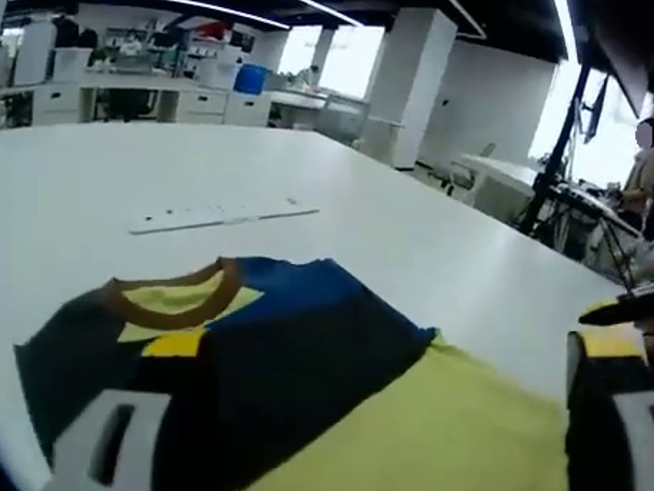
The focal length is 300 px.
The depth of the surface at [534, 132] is 3.60 m.
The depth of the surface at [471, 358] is 0.25 m.
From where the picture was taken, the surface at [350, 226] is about 0.46 m away.
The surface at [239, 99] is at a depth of 2.11 m.
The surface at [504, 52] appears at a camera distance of 3.59 m.
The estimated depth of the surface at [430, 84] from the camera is 3.92 m.
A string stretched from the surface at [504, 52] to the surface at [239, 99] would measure 4.41 m.
